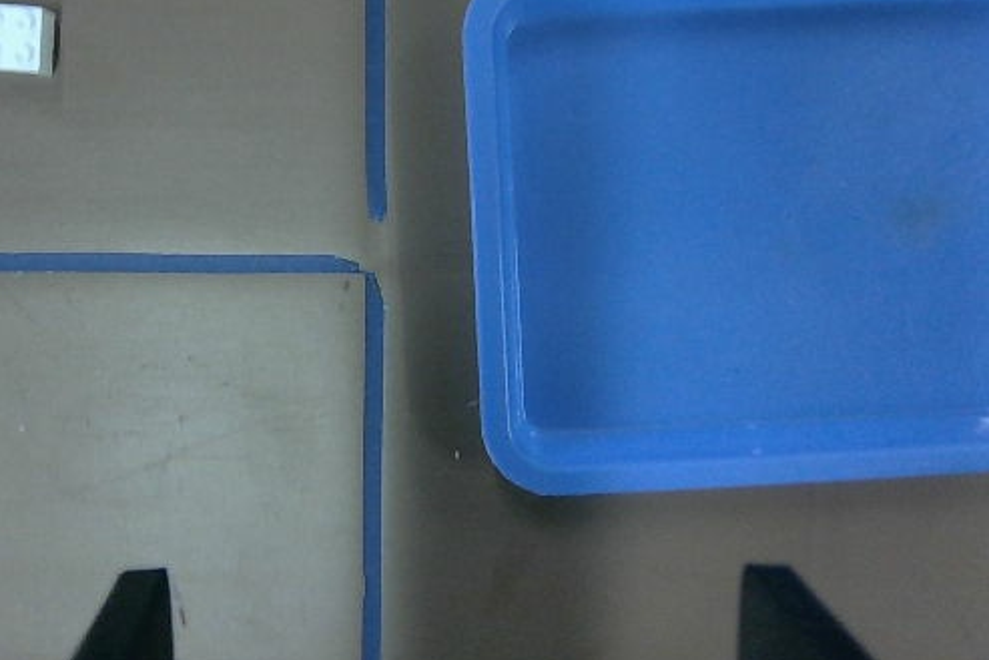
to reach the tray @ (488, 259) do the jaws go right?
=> yes
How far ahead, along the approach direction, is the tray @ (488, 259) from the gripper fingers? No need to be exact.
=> about 0.30 m
